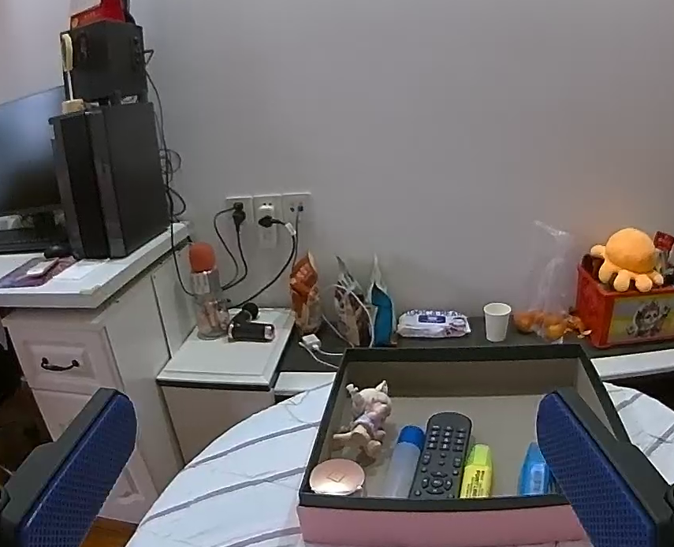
the surface at column 484, row 254 distance from viewpoint - 1.31m.
the surface at column 113, row 317 camera depth - 0.96m.
the surface at column 318, row 255 depth value - 1.37m.
depth at the surface at column 411, row 187 - 1.28m.
the surface at column 418, row 191 range from camera - 1.28m.
